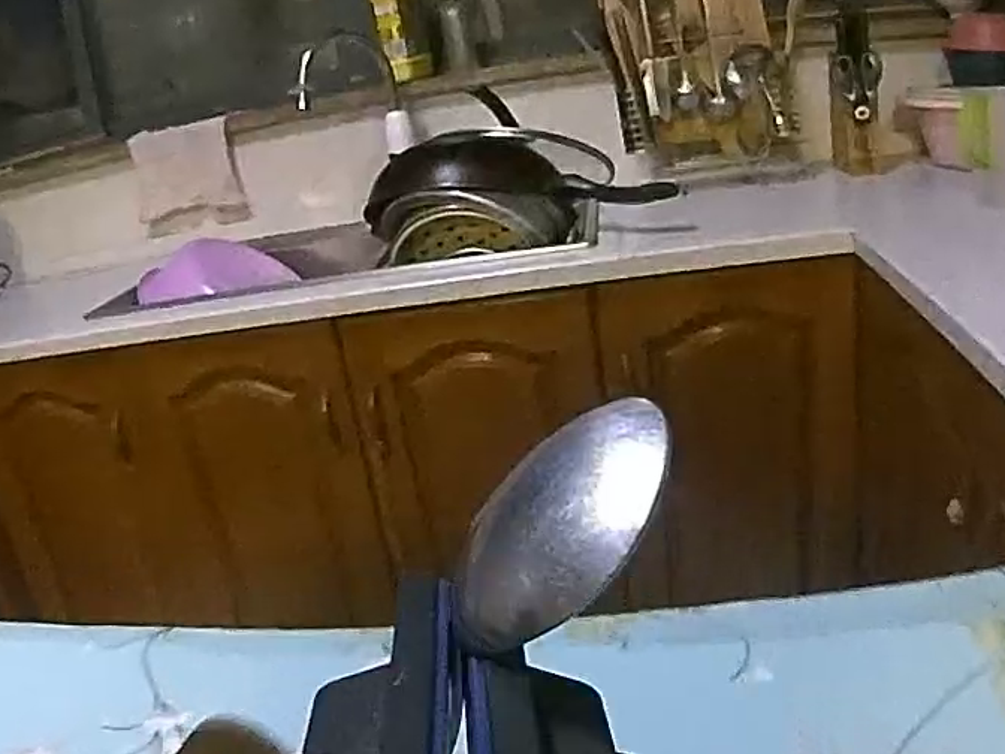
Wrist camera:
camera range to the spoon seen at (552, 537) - 4.2 in
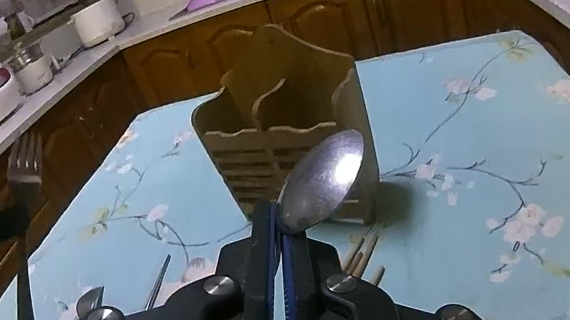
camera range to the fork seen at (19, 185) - 7.4 in
